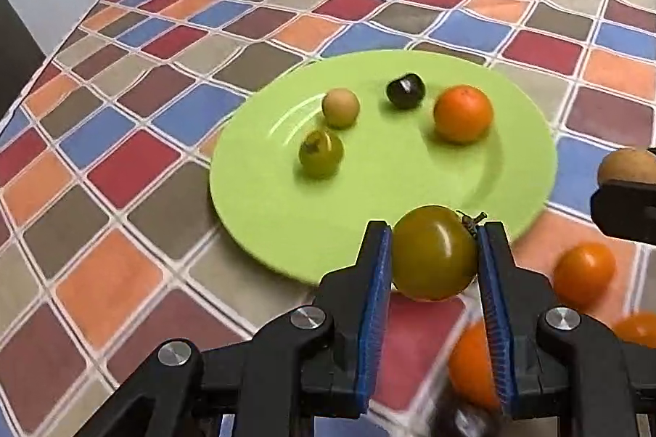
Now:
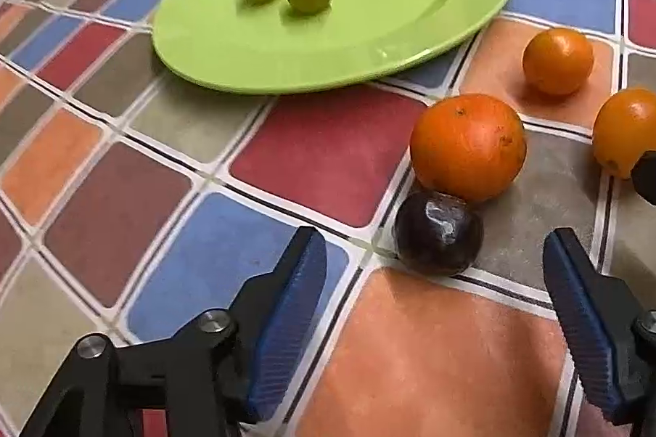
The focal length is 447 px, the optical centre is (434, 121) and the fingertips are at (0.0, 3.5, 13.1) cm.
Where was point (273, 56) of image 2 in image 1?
[325, 241]
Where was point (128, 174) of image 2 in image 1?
[191, 325]
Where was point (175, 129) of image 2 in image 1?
[234, 287]
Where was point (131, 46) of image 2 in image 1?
[185, 176]
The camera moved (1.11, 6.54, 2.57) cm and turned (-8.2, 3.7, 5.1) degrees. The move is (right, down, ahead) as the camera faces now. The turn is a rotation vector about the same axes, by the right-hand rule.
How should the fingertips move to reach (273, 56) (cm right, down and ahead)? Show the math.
In image 1: (325, 241)
Lens distortion: small
Without the rotation = (325, 241) rotated by (8.2, -3.7, -5.1) degrees = (306, 186)
Shift in y = 186 - 56 = 130 px
Pixels from centre = 186 - 121 = 65 px
Depth = (focal length × move down - pixels from centre × move ahead) / shift = (447 × 6.54 - 65 × 2.57) / 130 = (2923.38 - 167.05) / 130 = 2756.33 / 130 = 21.2 cm
Right of the camera ≈ -8.1 cm
Down from the camera ≈ -3.2 cm
Offset = (right, down, depth) - fingertips = (-8.1, -3.2, 21.2) - (0.0, 3.5, 13.1) = (-8.1, -6.7, 8.1) cm
Is that point where the fingertips would close? no
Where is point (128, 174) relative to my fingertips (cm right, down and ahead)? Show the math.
In image 1: (191, 325)
Lens distortion: too large to triangulate
Depth ≈ 17.1 cm
Right of the camera ≈ -14.2 cm
Down from the camera ≈ 2.4 cm
Offset = (right, down, depth) - fingertips = (-14.2, 2.4, 17.1) - (0.0, 3.5, 13.1) = (-14.2, -1.1, 4.0) cm
Is that point where the fingertips would close? no
